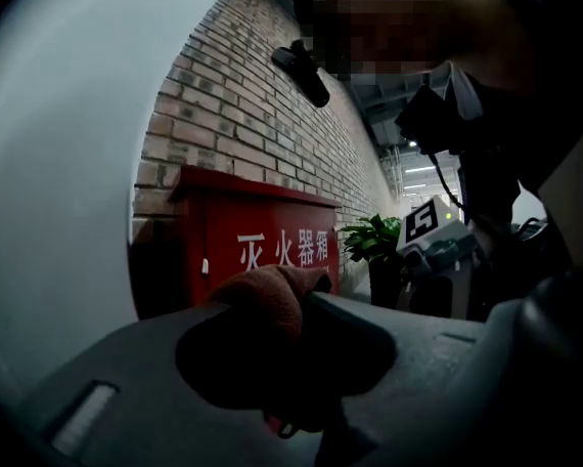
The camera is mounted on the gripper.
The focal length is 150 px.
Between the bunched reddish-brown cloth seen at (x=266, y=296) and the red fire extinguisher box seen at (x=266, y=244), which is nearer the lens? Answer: The bunched reddish-brown cloth
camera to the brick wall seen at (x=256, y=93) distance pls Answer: 17.5 inches
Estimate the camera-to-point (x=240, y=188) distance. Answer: 6.8 inches
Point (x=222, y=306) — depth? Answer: 2.9 inches
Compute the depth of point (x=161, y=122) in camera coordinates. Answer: 9.1 inches
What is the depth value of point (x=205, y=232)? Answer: 6.1 inches
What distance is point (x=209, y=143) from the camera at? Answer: 13.1 inches
